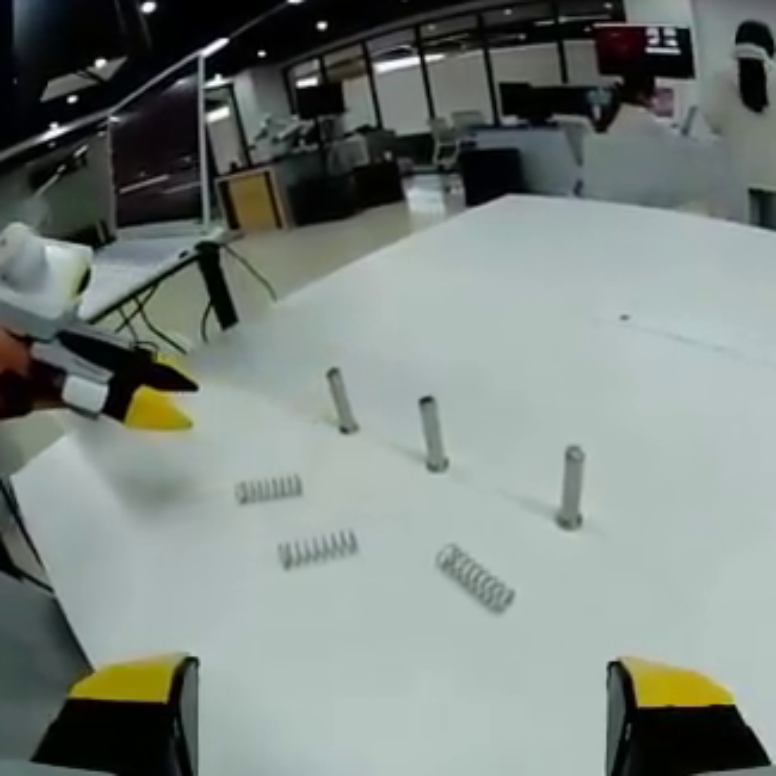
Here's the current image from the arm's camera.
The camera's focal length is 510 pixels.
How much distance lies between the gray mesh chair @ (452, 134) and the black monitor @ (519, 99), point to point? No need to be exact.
They're about 88 cm apart.
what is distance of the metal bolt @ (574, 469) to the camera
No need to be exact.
Depth: 28 cm.
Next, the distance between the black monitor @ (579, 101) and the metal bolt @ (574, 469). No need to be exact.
Just about 580 cm.
